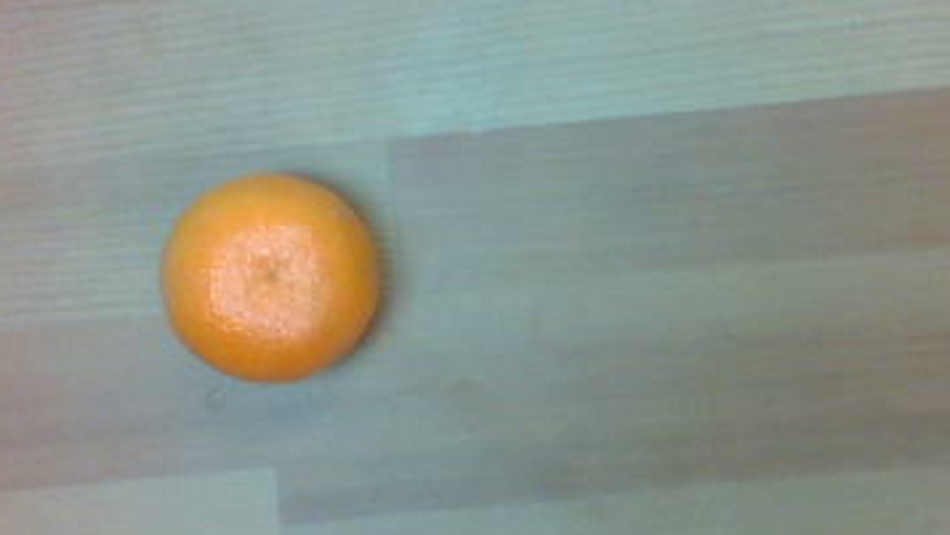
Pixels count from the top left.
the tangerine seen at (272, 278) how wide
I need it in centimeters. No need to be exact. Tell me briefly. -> Approximately 5 cm.
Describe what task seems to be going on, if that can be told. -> No action is visible, though the camera may be lining up to pick up the orange fruit.
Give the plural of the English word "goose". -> Geese
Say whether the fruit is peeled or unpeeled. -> The fruit is whole and unpeeled.
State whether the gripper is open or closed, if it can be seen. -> No gripper is visible.
